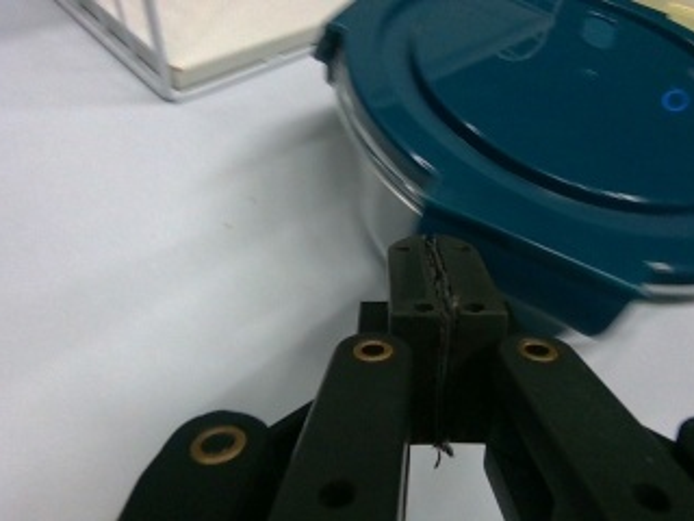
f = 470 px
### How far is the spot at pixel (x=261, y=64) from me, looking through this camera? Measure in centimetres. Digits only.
23.4

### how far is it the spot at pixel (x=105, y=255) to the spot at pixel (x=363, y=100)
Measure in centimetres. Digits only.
10.4

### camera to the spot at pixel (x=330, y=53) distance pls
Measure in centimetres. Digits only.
15.2

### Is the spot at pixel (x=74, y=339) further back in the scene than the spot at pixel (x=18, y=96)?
nope

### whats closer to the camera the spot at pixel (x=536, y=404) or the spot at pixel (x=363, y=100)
spot at pixel (x=536, y=404)

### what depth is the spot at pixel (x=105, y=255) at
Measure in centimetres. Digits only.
16.5

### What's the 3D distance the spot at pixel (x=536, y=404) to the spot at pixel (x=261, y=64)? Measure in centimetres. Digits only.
21.8

